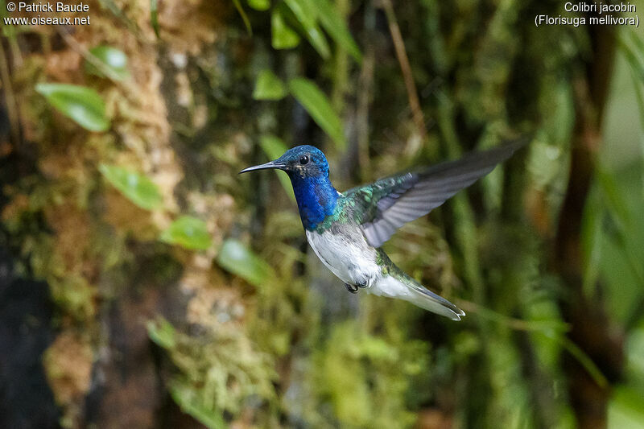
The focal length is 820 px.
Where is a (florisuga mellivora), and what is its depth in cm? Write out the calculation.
Position in the image: (375, 218)
Edge pixels: (240, 172), (520, 146)
Apparent span = √((520 − 240)² + (172 − 146)²) = 281 px
Physical span ≈ 11.5 cm
Distance from the camera = focal length × physical span / apparent span = 820 × 11.5 / 281 = 33.6 cm
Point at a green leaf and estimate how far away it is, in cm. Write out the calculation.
Position in the image: (76, 104)
Edge pixels: (38, 84), (109, 122)
Apparent span = √((109 − 38)² + (122 − 84)²) = 81 px
Physical span ≈ 4.6 cm
Distance from the camera = focal length × physical span / apparent span = 820 × 4.6 / 81 = 46.6 cm
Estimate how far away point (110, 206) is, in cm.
50.6
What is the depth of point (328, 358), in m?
0.574
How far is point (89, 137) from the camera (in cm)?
49.6
